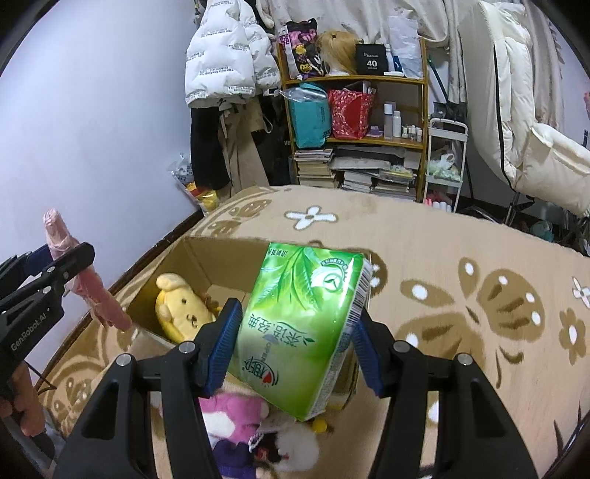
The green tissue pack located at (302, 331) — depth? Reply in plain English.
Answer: The camera sees the green tissue pack located at (302, 331) at a depth of 8.6cm.
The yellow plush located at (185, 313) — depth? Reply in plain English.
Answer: The camera sees the yellow plush located at (185, 313) at a depth of 24.2cm.
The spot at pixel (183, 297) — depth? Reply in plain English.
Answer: The camera sees the spot at pixel (183, 297) at a depth of 25.0cm.
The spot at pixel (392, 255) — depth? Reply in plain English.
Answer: The camera sees the spot at pixel (392, 255) at a depth of 36.7cm.
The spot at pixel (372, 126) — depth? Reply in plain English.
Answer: The camera sees the spot at pixel (372, 126) at a depth of 104.3cm.
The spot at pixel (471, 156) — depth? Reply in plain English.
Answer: The camera sees the spot at pixel (471, 156) at a depth of 92.0cm.
